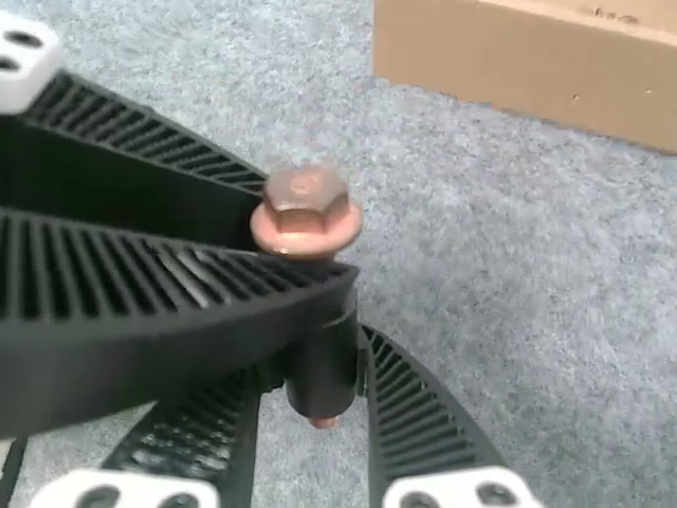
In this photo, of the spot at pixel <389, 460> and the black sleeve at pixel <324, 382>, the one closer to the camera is the spot at pixel <389, 460>.
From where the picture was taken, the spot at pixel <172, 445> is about 8.6 cm away.
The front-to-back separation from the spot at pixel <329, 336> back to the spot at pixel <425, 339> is 11.8 cm.
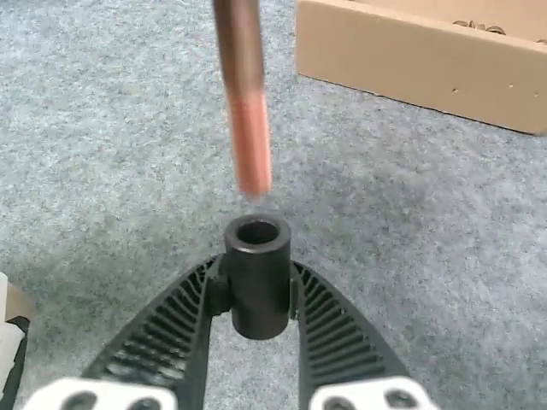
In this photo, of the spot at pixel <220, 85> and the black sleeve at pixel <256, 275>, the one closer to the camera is the black sleeve at pixel <256, 275>.
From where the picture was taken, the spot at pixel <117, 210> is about 26.0 cm away.
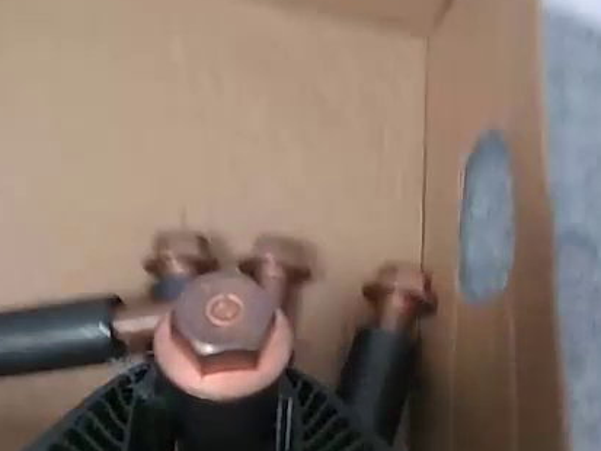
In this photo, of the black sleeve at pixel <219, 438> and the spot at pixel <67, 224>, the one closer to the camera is the black sleeve at pixel <219, 438>.
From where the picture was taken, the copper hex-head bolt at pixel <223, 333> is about 10.9 cm away.
